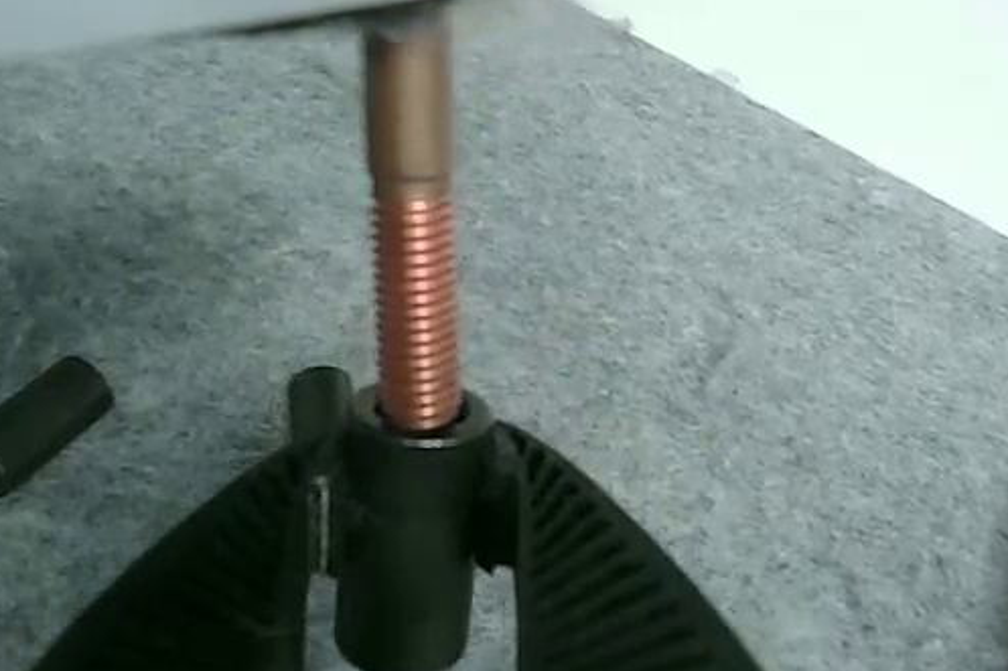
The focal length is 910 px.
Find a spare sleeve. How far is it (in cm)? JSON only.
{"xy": [31, 424], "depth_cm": 21.7}
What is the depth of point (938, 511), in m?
0.276
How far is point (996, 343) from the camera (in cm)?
35.2
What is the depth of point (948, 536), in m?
0.270
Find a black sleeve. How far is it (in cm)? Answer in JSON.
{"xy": [404, 576], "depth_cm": 11.9}
